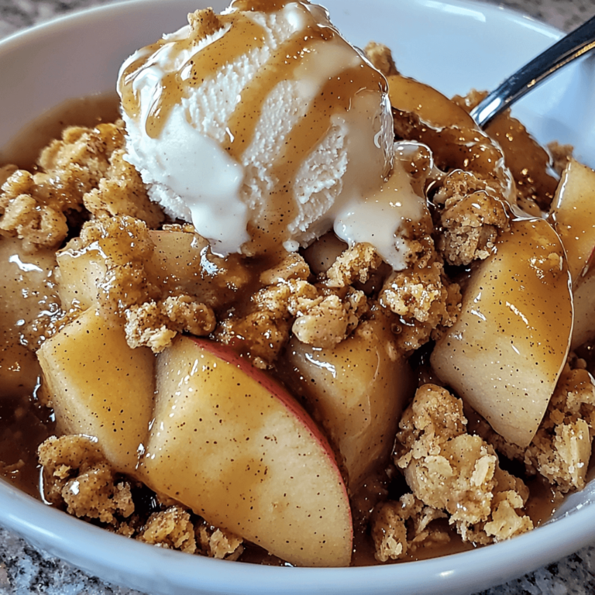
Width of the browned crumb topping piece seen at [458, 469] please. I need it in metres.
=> Around 0.018 metres, I'd say.
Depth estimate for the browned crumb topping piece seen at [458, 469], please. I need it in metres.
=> The depth is 0.182 metres.
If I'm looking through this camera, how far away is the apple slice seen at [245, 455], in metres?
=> 0.174 metres, roughly.
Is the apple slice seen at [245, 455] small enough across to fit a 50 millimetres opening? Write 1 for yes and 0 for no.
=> 1
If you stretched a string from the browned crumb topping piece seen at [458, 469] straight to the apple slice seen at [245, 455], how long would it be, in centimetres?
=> Roughly 4.3 centimetres.
